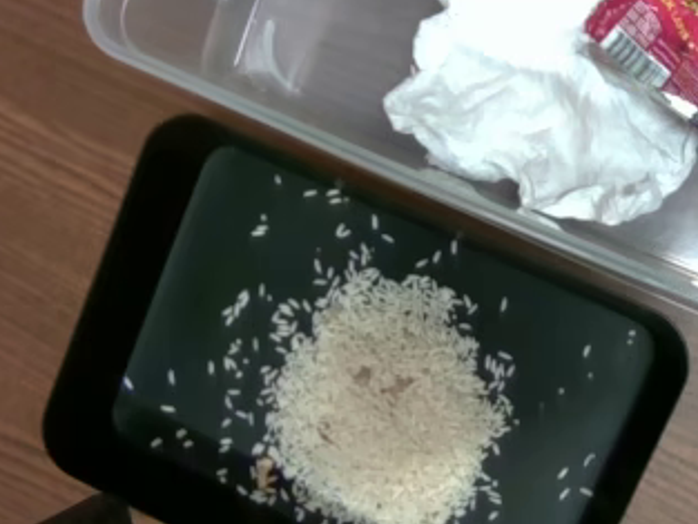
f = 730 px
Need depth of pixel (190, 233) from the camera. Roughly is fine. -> 40 centimetres.
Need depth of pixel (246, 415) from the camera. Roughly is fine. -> 39 centimetres.
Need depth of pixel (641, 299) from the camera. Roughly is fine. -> 33 centimetres.
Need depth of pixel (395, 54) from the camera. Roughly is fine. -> 36 centimetres.
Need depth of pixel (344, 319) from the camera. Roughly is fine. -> 37 centimetres.
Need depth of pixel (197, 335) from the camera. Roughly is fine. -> 40 centimetres.
